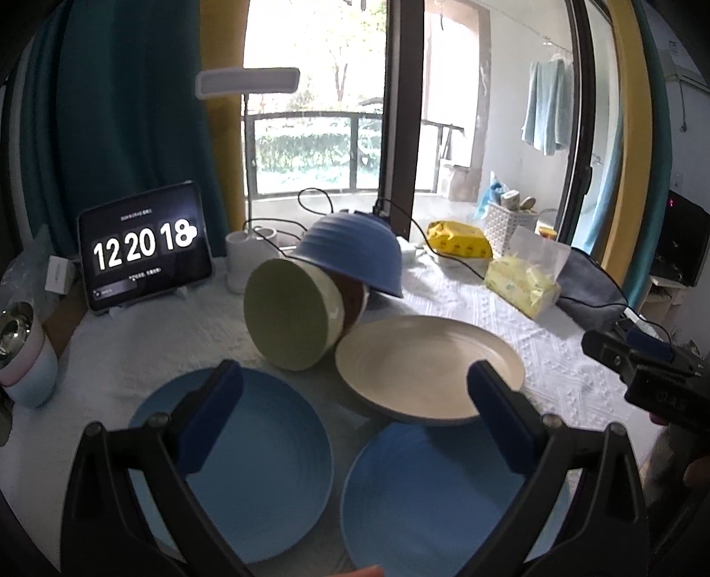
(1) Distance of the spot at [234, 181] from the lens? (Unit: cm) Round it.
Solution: The depth is 41 cm.
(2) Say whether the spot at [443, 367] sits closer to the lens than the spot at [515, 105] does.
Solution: yes
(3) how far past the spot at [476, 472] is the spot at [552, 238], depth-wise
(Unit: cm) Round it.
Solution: Something like 37 cm.
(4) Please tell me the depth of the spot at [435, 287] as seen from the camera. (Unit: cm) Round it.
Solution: 44 cm or so.
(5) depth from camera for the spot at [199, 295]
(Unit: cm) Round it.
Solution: Estimated at 39 cm.
